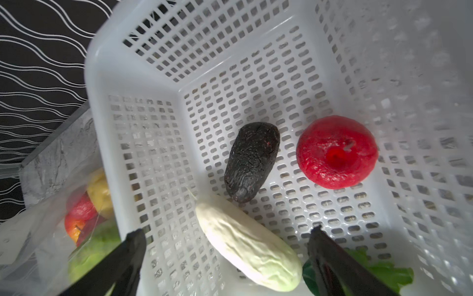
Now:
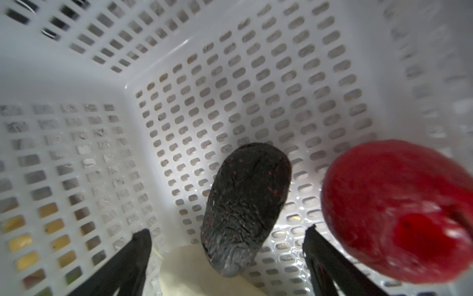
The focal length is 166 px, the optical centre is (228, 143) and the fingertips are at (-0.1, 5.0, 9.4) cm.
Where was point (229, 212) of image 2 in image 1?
[242, 155]
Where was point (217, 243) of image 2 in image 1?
[234, 176]
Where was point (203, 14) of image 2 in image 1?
[231, 48]
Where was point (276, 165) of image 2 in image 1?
[269, 129]
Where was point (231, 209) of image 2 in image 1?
[243, 153]
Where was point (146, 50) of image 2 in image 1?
[195, 69]
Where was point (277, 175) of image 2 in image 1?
[269, 134]
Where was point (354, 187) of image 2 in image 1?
[308, 136]
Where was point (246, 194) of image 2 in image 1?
[252, 143]
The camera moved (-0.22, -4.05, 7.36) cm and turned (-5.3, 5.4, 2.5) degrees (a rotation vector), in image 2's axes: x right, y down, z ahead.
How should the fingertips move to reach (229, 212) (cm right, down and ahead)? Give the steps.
Same point in image 1: (242, 155)
Lens distortion: small
Without the rotation = (242, 155) rotated by (5.3, -5.4, -2.5) degrees = (226, 139)
Disparity in y = 139 - 212 = -73 px
Pixels from centre = 139 - 143 = -4 px
Depth = (focal length * move down - pixels from centre * move ahead) / disparity = (166 * (-4.05) - (-4) * 7.36) / (-73) = (-672.3 - (-29.44)) / (-73) = -642.86 / (-73) = 8.8 cm
Right of the camera ~ 0.1 cm
Down from the camera ~ 3.4 cm
Offset = (right, down, depth) - fingertips = (0.1, 3.4, 8.8) - (-0.1, 5.0, 9.4) = (0.2, -1.6, -0.6) cm
Would closing now pinch that exact spot? maybe
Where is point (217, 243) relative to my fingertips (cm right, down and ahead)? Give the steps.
Same point in image 1: (234, 176)
Lens distortion: small
Without the rotation = (234, 176) rotated by (5.3, -5.4, -2.5) degrees = (219, 160)
Disparity in y = 160 - 243 = -83 px
Pixels from centre = 160 - 143 = 17 px
Depth = (focal length * move down - pixels from centre * move ahead) / disparity = (166 * (-4.05) - 17 * 7.36) / (-83) = (-672.3 - 125.12) / (-83) = -797.42 / (-83) = 9.6 cm
Right of the camera ~ -0.6 cm
Down from the camera ~ 5.5 cm
Offset = (right, down, depth) - fingertips = (-0.6, 5.5, 9.6) - (-0.1, 5.0, 9.4) = (-0.5, 0.5, 0.2) cm
Would closing now pinch that exact spot? yes
